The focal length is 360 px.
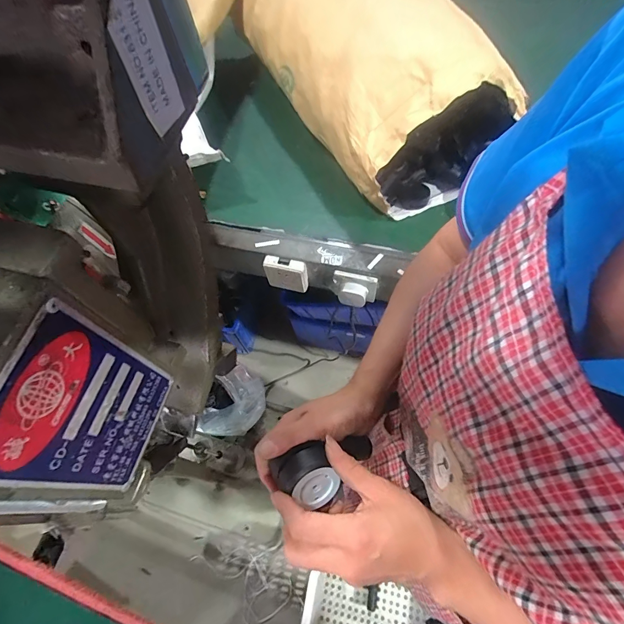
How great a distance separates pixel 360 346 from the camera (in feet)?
4.344

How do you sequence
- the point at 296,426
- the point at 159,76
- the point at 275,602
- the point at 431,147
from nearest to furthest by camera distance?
the point at 159,76 < the point at 296,426 < the point at 431,147 < the point at 275,602

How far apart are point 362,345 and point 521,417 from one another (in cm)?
112.4

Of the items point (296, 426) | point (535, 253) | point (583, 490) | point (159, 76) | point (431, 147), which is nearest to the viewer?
point (159, 76)

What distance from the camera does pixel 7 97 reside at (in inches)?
6.12

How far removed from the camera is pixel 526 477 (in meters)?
0.190

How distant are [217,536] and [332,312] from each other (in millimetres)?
831

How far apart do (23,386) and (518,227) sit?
266 mm

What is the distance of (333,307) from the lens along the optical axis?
3.613 ft

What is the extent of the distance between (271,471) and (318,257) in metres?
0.462

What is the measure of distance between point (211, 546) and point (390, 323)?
120.1cm

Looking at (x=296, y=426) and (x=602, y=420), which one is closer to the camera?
(x=602, y=420)

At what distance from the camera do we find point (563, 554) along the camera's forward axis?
0.179 m

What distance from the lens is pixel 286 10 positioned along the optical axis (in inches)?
33.69

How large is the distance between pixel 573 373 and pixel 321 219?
2.254ft

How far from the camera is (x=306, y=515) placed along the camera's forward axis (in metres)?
0.274

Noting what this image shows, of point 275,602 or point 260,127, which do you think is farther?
point 275,602

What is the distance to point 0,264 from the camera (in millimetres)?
139

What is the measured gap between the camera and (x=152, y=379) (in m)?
0.211

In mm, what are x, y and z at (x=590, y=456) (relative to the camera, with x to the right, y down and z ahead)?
(127, 67, 167)

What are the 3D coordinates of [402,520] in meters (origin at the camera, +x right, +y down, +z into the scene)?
(0.070, 0.161, 0.276)

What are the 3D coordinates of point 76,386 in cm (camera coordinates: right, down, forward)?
(-10.5, 3.3, 15.7)

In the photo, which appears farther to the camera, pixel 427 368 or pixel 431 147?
pixel 431 147
